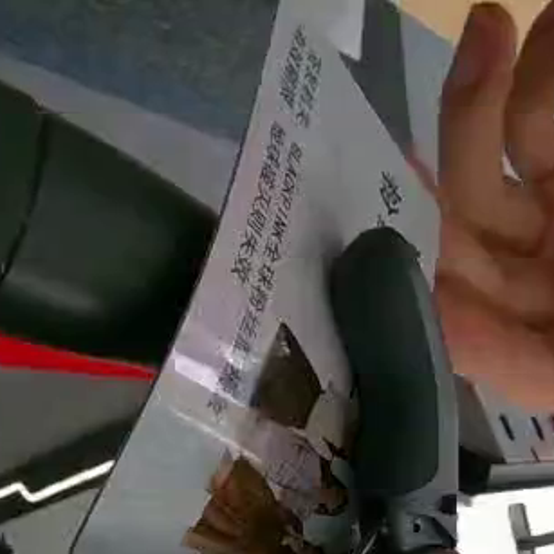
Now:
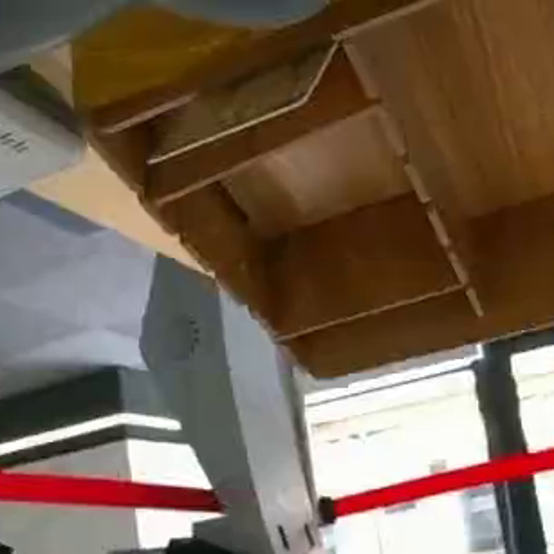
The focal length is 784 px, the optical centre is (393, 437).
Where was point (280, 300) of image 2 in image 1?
out of view
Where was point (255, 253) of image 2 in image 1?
out of view
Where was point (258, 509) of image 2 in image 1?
[477, 407]
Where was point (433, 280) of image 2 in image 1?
out of view
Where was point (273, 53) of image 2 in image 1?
out of view
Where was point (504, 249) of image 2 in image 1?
out of view
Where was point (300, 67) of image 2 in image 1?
out of view
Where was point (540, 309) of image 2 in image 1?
out of view
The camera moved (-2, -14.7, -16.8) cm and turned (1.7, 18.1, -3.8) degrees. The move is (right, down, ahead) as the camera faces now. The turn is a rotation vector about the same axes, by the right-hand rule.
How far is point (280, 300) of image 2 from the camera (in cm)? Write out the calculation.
Match in image 1: out of view, so can't triangulate
Depth ~ 37.8 cm
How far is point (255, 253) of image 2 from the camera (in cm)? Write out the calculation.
Match in image 1: out of view, so can't triangulate
Depth ~ 37.9 cm
